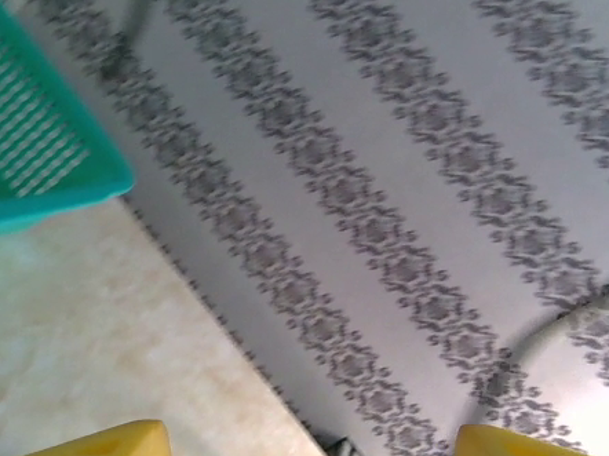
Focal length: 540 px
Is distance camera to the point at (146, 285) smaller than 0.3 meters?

no

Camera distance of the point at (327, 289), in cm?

That's 67.7 centimeters.

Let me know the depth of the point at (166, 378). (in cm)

Maybe 51.0 centimeters.

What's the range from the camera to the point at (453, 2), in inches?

I'd estimate 23.0 inches.

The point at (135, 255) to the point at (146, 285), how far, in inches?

Just about 1.7 inches.

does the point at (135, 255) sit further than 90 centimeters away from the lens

no

